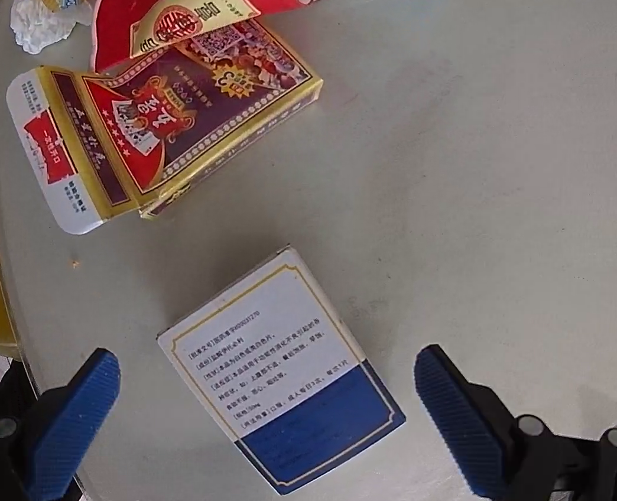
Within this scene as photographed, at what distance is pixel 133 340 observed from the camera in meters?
0.142

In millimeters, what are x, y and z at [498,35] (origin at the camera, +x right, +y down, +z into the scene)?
(119, -128, 170)

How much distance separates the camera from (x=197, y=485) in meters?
0.143

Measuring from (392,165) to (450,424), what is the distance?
11.1 centimetres

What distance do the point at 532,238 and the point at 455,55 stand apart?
0.105 m

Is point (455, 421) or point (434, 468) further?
point (434, 468)

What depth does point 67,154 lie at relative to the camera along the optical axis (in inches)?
3.58

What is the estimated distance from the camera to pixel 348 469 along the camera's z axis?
151mm

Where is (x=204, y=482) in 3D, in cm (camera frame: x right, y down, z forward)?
(-4.7, 11.2, 14.3)

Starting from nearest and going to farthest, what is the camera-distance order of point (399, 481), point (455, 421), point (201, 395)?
point (455, 421)
point (201, 395)
point (399, 481)

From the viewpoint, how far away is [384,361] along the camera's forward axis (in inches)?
6.08

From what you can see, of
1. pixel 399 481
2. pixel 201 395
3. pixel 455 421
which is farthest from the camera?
pixel 399 481

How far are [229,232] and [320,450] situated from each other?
9.7 cm

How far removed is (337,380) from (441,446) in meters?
0.082

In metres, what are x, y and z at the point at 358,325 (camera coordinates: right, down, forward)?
(0.022, 0.032, 0.154)

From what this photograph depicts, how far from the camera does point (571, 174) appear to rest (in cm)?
17.2

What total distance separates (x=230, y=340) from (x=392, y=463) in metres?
0.105

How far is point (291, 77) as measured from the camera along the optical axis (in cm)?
13.3

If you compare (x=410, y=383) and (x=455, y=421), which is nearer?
(x=455, y=421)

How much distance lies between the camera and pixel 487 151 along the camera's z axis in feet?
0.540

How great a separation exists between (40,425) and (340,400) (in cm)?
10.2

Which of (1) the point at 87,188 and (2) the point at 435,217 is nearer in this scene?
(1) the point at 87,188

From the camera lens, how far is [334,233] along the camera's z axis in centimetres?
15.4
